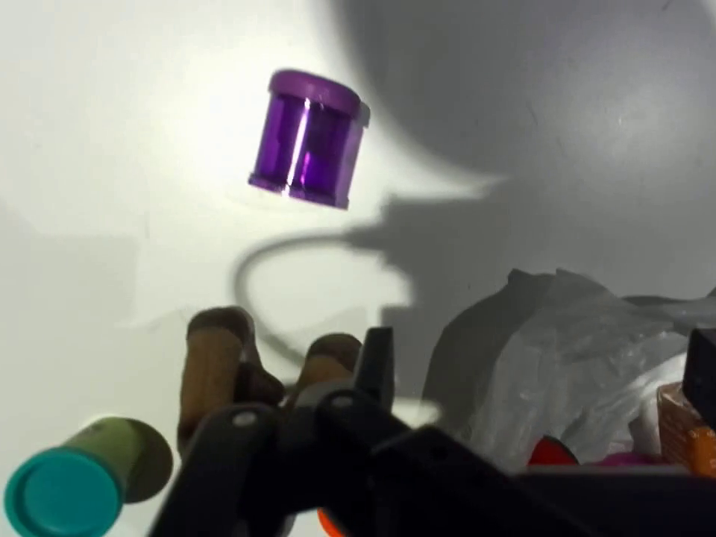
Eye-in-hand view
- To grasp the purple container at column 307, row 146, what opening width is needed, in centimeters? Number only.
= 5.0
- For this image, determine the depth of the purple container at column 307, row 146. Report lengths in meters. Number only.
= 0.265
